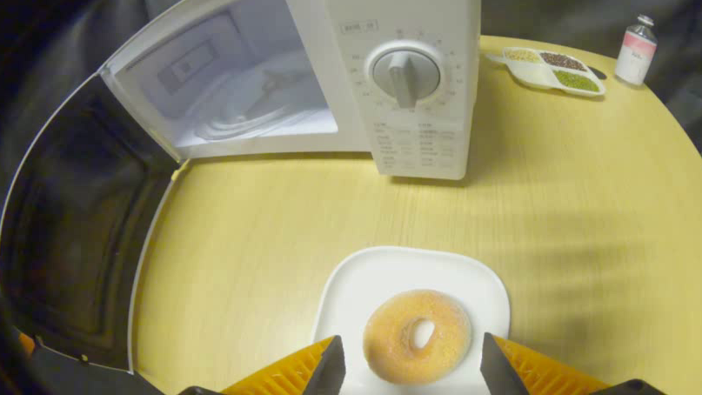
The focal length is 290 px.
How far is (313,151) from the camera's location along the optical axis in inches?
13.31

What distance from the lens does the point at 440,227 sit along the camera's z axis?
232mm

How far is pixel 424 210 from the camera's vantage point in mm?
247

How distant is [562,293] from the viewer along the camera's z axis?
161mm

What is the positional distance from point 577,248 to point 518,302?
81 millimetres

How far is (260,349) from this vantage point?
213 mm

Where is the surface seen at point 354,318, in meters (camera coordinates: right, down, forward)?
(-0.001, 0.110, 0.204)

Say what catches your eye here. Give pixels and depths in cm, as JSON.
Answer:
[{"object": "doughnut", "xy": [417, 337], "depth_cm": 16.8}, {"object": "plate", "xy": [373, 273], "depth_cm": 22.2}]

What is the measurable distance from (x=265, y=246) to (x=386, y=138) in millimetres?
171

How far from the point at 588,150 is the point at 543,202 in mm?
116

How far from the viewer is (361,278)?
22.2 cm

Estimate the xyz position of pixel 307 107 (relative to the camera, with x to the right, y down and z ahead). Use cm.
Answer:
(-5.7, -12.5, 32.2)

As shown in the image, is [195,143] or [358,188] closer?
[358,188]

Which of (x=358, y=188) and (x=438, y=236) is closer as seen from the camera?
(x=438, y=236)

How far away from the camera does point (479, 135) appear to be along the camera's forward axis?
282 mm

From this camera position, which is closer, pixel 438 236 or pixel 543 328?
pixel 543 328

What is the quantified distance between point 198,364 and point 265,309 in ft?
0.420

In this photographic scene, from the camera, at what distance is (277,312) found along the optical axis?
0.759 ft
